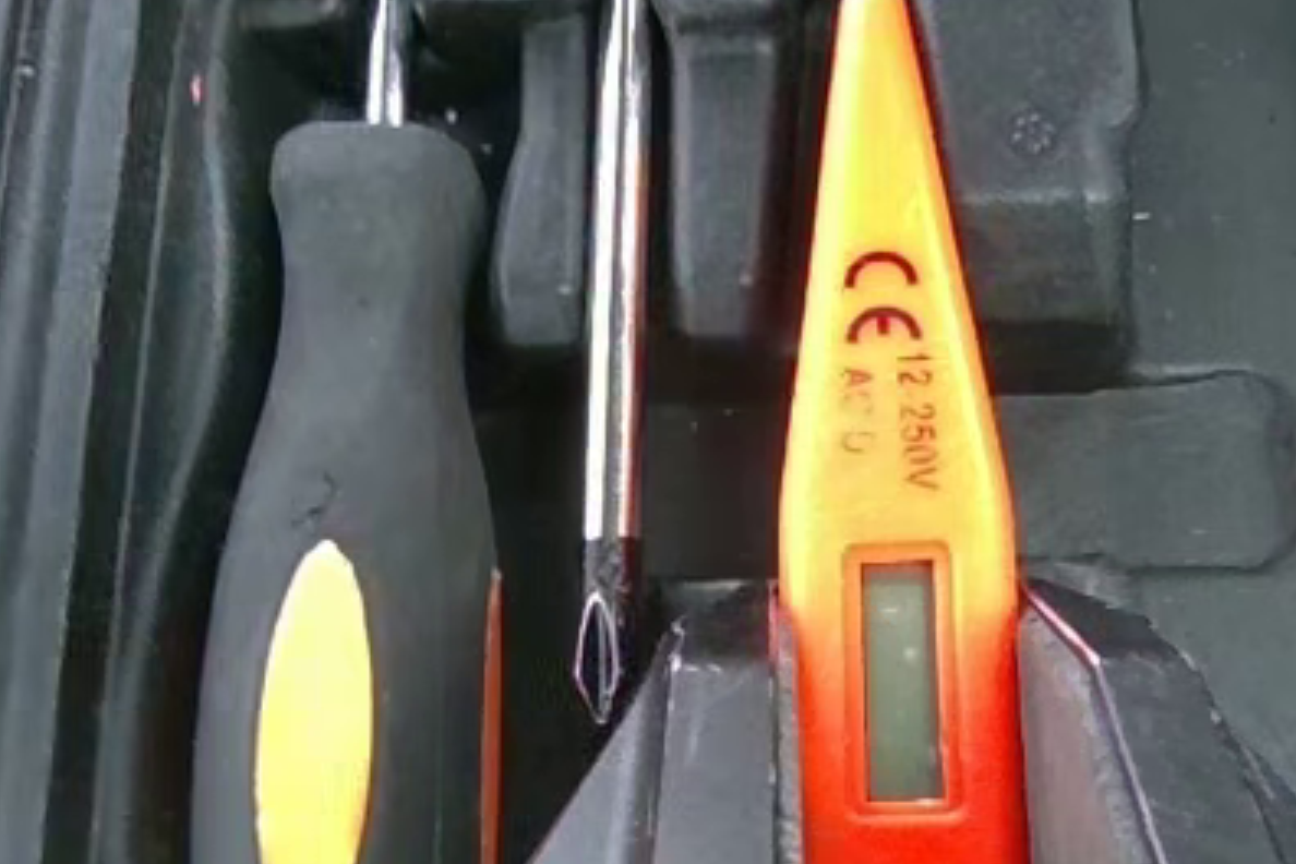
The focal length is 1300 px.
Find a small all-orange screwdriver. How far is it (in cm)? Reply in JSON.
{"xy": [898, 754], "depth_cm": 8.6}
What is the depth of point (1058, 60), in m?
0.11
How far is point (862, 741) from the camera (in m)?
0.09
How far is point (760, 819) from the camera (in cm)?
6.8
